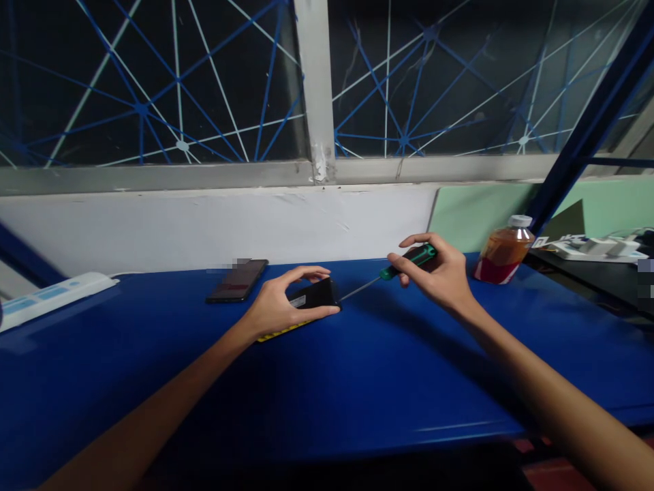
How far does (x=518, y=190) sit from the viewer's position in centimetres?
43.8

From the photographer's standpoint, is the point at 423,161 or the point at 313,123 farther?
the point at 423,161

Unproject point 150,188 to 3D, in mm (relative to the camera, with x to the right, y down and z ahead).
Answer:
(-392, -169, 489)

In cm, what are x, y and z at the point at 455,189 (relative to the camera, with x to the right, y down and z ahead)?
(27.7, -16.0, 43.0)

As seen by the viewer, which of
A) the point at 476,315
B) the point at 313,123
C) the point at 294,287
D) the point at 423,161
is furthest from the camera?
the point at 423,161

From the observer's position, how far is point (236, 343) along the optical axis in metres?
0.245

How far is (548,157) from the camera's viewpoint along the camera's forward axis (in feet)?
1.638

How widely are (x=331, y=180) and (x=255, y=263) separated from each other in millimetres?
323

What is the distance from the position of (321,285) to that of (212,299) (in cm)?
22.6

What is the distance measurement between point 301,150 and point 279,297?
1.319 ft

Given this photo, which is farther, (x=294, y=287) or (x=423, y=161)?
(x=423, y=161)

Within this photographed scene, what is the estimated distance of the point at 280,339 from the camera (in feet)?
1.036

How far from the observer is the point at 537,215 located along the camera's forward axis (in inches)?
17.97

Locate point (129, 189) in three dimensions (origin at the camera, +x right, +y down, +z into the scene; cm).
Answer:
(-43.7, -16.5, 49.1)

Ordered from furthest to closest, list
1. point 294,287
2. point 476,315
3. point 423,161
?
point 423,161 → point 294,287 → point 476,315

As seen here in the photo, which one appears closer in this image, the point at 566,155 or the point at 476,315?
the point at 476,315

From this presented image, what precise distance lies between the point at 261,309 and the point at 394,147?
0.523 metres

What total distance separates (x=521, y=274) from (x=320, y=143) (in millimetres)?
710

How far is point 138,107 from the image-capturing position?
394mm

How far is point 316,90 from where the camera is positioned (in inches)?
14.69

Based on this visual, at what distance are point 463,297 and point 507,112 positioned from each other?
569mm

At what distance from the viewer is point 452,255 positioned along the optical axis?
0.227 metres

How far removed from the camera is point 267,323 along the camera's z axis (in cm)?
24.7
